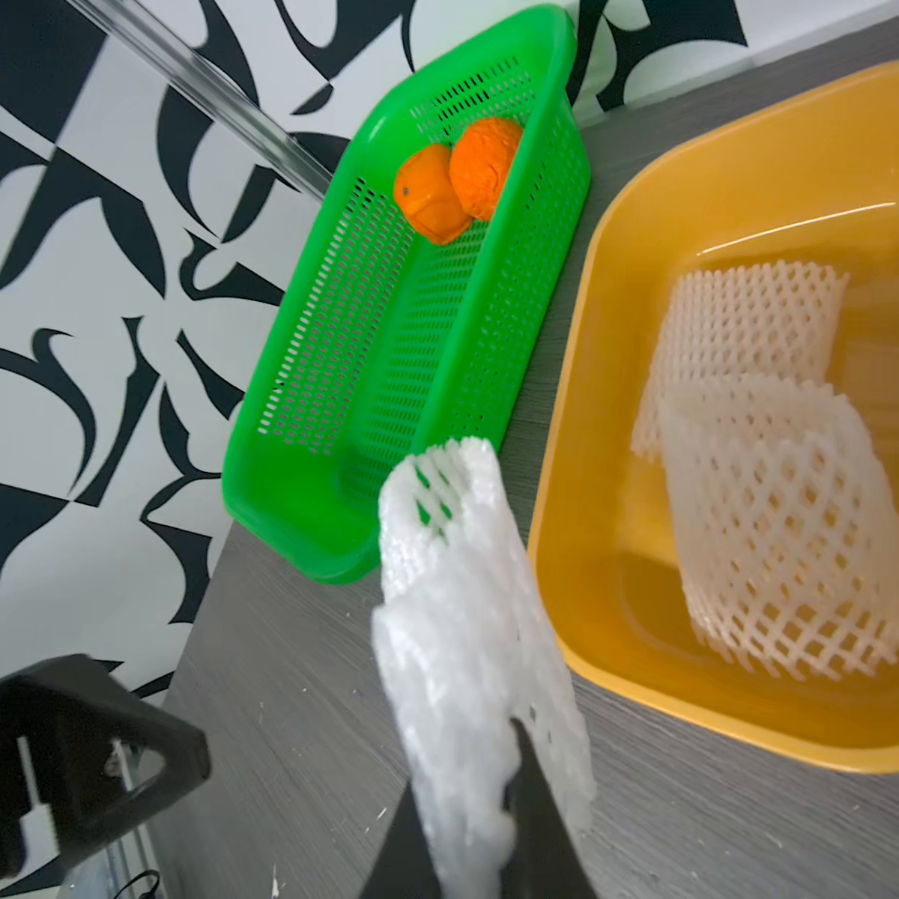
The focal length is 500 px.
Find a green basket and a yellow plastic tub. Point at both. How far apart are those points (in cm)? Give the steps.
Green basket: at (408, 323), depth ≈ 48.8 cm
Yellow plastic tub: at (878, 179), depth ≈ 23.0 cm
Difference across the image ≈ 25.4 cm
Depth difference = 48.8 − 23.0 = 25.8 cm
Distance = √(difference across the image² + depth difference²) = √(25.4² + 25.8²) = 36.2 cm
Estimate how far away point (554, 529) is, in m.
0.24
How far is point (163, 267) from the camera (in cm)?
60.3
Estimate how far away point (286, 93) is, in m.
0.57
